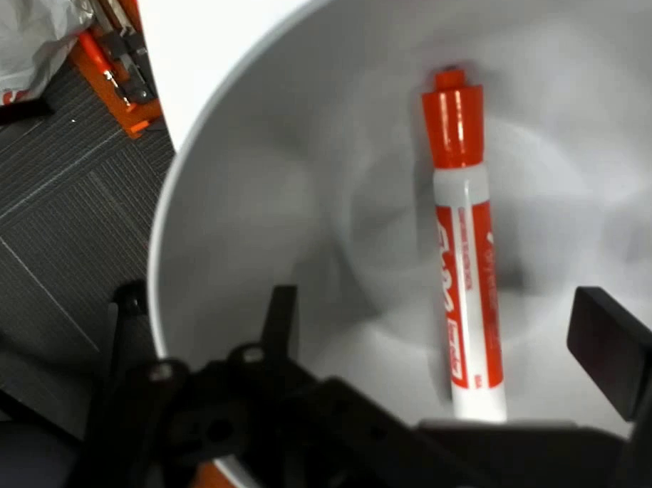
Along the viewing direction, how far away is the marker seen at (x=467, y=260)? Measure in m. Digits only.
0.166
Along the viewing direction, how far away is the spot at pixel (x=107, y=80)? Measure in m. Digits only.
0.881
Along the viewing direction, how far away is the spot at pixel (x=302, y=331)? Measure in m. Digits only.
0.178
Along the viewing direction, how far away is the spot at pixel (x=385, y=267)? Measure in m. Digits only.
0.193
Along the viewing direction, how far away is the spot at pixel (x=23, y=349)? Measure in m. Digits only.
1.097
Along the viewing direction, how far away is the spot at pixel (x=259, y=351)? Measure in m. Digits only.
0.118
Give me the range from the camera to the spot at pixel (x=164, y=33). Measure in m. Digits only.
0.167
